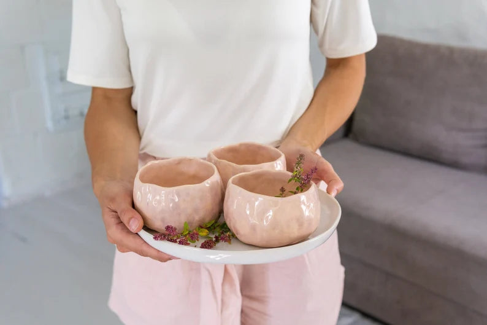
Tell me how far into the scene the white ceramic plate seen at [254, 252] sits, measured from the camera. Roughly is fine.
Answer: Roughly 95 centimetres from the viewpoint.
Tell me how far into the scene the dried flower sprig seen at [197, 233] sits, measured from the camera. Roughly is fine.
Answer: Roughly 99 centimetres from the viewpoint.
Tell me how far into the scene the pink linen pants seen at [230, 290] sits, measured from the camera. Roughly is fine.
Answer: Roughly 114 centimetres from the viewpoint.
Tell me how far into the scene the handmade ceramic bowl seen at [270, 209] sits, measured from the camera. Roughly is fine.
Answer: Roughly 98 centimetres from the viewpoint.
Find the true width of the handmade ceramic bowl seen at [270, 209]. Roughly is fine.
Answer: Best guess: 13 centimetres.
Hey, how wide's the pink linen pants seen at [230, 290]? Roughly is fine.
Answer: Around 36 centimetres across.
